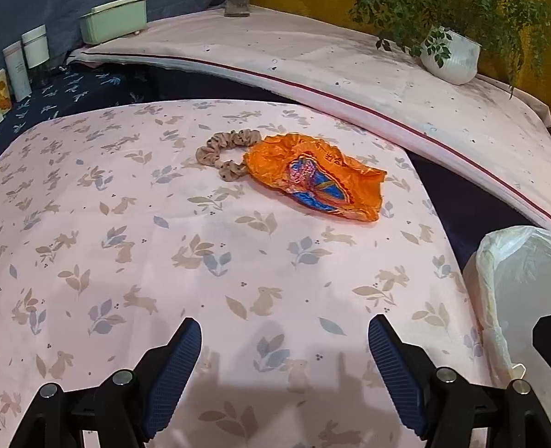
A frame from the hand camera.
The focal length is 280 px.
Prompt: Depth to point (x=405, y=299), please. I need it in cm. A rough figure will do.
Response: 20 cm

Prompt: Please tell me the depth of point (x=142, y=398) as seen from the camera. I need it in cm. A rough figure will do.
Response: 6 cm

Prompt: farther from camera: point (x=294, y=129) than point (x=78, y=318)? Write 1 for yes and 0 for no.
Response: 1

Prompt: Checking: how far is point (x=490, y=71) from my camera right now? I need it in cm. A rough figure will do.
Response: 63 cm

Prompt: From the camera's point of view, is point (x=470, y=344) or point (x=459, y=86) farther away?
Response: point (x=459, y=86)

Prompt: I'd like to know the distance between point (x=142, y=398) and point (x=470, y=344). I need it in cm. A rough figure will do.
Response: 23 cm

